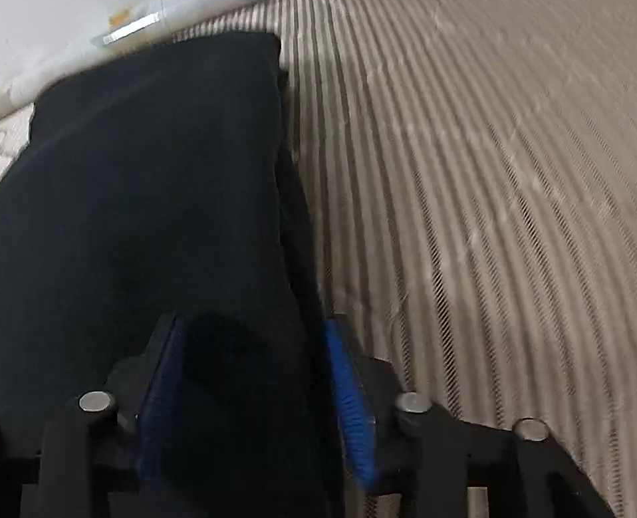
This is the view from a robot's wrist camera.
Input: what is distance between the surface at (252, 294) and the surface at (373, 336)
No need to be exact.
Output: Straight line: 7cm.
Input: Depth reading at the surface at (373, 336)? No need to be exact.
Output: About 17cm.
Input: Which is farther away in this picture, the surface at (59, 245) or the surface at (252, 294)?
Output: The farther one is the surface at (59, 245).
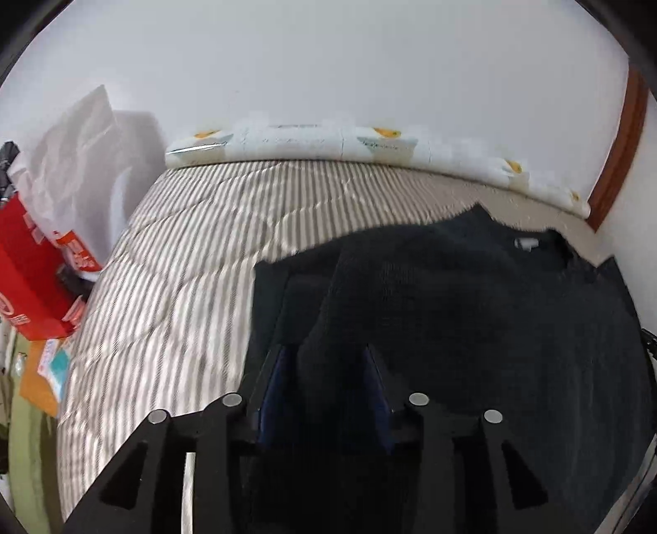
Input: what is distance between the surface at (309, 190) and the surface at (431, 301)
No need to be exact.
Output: Straight line: 18cm.
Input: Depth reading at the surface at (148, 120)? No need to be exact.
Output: About 27cm.
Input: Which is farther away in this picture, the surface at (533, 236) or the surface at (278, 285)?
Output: The farther one is the surface at (533, 236).
